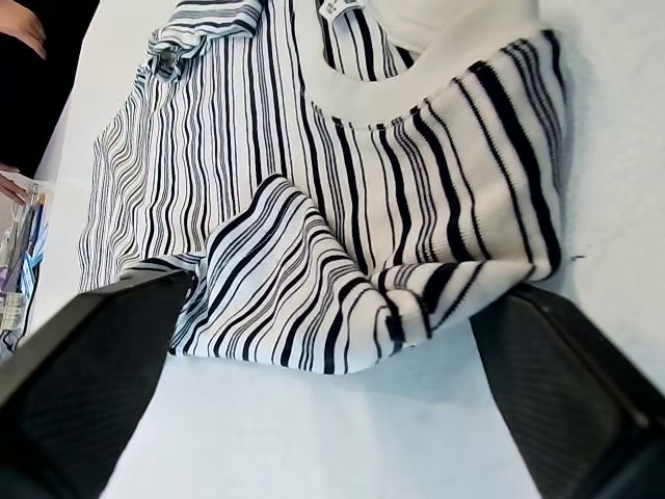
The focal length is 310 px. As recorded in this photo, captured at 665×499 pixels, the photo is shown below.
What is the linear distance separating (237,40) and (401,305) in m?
0.224

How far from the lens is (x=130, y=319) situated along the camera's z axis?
0.228ft

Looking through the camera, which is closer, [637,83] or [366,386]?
[637,83]

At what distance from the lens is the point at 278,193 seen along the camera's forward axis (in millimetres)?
131

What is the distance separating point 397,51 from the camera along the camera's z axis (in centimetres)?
12.1

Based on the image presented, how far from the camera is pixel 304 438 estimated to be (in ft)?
0.430

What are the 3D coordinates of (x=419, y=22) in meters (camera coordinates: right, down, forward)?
(0.028, -0.081, 0.104)

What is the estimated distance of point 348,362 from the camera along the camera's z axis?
0.268 feet

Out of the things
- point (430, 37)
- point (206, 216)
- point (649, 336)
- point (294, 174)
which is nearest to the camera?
point (649, 336)

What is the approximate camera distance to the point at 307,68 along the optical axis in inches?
5.99

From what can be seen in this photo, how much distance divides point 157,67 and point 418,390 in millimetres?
324

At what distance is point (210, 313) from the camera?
0.163 m

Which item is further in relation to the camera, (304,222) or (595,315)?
(304,222)

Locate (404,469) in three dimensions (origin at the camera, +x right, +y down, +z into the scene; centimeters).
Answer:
(2.3, 6.6, 10.3)

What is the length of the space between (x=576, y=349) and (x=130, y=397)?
0.292 ft

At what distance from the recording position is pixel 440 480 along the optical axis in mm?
96

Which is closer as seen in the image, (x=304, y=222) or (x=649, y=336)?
(x=649, y=336)

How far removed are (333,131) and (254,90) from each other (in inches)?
3.27

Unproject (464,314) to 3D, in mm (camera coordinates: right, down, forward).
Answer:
(29, 10, 70)

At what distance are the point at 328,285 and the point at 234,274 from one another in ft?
0.238

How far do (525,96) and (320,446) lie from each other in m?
0.136

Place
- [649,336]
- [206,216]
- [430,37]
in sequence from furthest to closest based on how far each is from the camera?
[206,216], [430,37], [649,336]

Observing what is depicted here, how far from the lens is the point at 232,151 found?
7.69 inches
